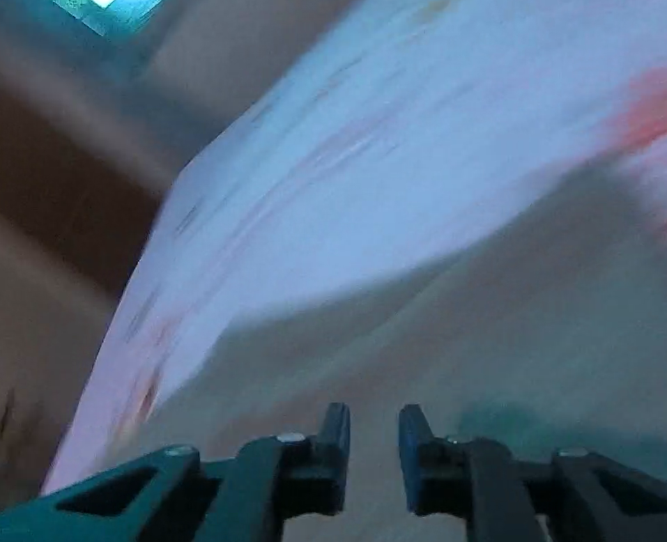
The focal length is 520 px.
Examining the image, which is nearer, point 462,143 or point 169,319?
point 462,143

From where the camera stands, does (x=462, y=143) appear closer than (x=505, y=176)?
No

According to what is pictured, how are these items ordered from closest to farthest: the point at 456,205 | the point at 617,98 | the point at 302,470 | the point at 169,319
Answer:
the point at 302,470
the point at 617,98
the point at 456,205
the point at 169,319

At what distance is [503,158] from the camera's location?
0.837 ft

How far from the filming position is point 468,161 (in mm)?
283

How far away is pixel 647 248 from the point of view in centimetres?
15.1

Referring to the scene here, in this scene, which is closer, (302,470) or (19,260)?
(302,470)

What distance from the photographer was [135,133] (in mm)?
1868

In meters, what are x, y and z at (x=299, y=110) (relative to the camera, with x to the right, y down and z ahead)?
(-0.055, -0.245, 0.767)

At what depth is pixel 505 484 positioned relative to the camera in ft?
0.250

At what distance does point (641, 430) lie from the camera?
12.0cm

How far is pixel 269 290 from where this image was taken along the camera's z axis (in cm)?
41.1

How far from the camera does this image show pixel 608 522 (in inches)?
2.33

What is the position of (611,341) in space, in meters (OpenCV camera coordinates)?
(0.087, 0.021, 0.145)

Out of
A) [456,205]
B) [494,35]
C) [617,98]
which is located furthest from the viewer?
[494,35]

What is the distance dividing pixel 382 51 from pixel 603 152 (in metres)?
0.476

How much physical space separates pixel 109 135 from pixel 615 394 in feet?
6.827

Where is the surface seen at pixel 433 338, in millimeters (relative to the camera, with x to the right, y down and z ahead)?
(40, 27, 204)

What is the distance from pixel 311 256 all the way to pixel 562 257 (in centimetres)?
22.4

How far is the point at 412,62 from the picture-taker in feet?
1.578

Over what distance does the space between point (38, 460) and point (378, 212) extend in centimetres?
214.9

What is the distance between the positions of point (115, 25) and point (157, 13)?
21.0cm

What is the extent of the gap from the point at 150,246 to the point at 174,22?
3.090 feet
